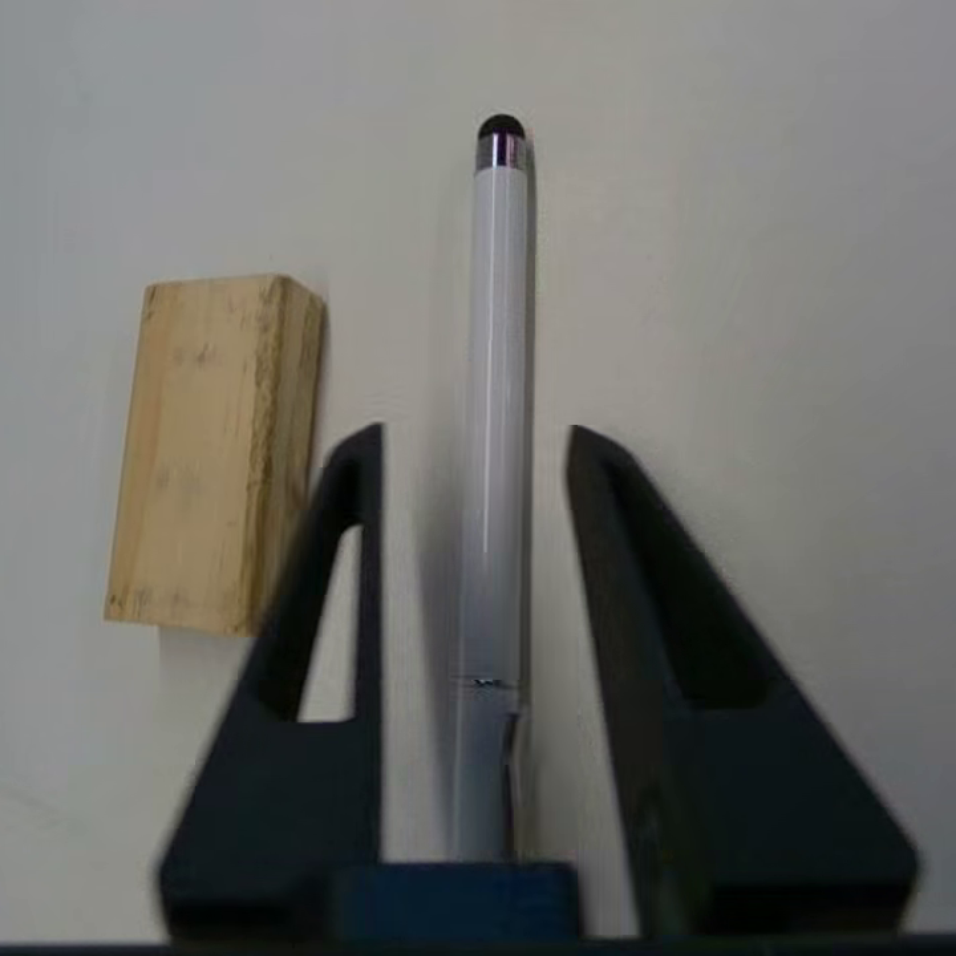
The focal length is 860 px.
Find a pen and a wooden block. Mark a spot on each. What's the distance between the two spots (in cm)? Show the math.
Pen: at (495, 400), depth ≈ 13.4 cm
Wooden block: at (218, 453), depth ≈ 13.8 cm
Gap across the image ≈ 4.5 cm
Depth gap = 13.8 − 13.4 = 0.4 cm
Total distance = √(gap across the image² + depth gap²) = √(4.5² + 0.4²) = 4.5 cm
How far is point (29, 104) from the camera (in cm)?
19.5
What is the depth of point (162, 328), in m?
0.147
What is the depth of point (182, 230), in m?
0.171
